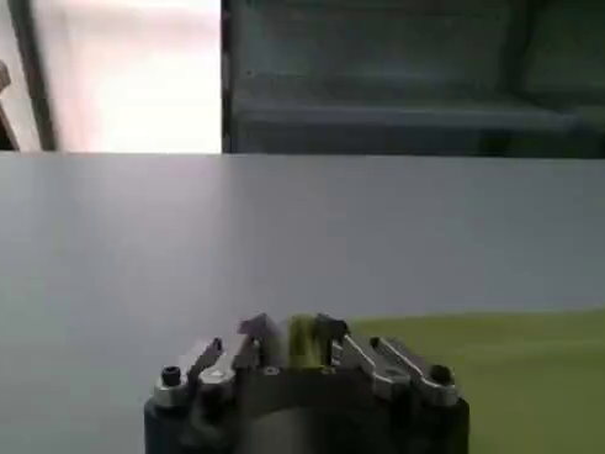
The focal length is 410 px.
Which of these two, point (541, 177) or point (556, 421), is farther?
point (541, 177)

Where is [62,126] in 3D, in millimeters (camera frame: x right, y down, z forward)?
(-911, -381, 1466)

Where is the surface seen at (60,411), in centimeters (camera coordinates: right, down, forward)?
(-9.8, 7.5, 15.5)

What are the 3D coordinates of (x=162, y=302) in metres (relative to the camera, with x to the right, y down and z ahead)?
(-0.076, 0.041, 0.213)

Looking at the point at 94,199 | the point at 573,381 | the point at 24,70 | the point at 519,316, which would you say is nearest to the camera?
the point at 573,381

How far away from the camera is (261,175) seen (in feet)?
1.171

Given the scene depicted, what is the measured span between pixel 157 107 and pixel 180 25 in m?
0.300

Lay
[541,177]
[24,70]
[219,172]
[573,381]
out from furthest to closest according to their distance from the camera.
[24,70] > [541,177] > [219,172] > [573,381]

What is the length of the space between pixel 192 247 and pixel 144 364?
94 mm

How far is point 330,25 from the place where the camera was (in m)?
1.240

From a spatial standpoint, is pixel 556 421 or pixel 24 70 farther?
pixel 24 70

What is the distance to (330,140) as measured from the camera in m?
1.398

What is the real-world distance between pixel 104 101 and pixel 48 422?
1.533 meters

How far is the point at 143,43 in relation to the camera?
1.359 meters

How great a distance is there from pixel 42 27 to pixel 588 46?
1627mm

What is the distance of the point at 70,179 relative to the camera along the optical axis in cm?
32.5

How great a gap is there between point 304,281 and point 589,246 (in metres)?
0.210

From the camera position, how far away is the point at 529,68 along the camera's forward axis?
50.64 inches

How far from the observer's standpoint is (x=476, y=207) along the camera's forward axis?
337 mm

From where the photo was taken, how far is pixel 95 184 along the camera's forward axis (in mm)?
320

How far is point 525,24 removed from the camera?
129.8 cm

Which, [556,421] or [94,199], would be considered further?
[94,199]

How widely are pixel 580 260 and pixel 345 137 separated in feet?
3.831
